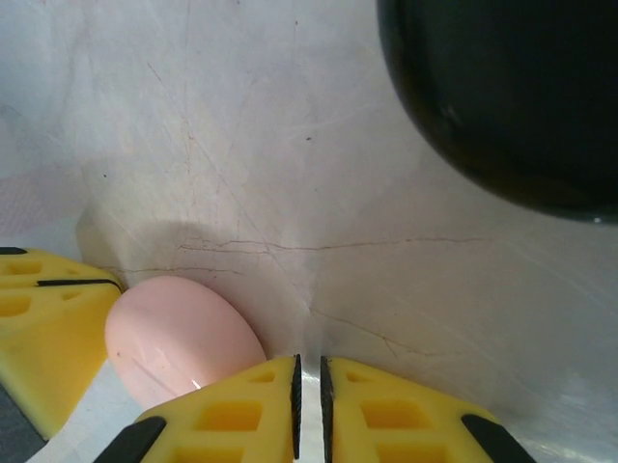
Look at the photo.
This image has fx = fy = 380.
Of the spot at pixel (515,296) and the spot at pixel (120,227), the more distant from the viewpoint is the spot at pixel (120,227).
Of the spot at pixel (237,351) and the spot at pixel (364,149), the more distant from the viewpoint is the spot at pixel (237,351).
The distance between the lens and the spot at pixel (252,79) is 70 millimetres.
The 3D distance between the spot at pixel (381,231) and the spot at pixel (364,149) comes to 16 millimetres.
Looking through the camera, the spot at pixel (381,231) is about 70 millimetres away.
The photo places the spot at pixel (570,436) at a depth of 68 millimetres.
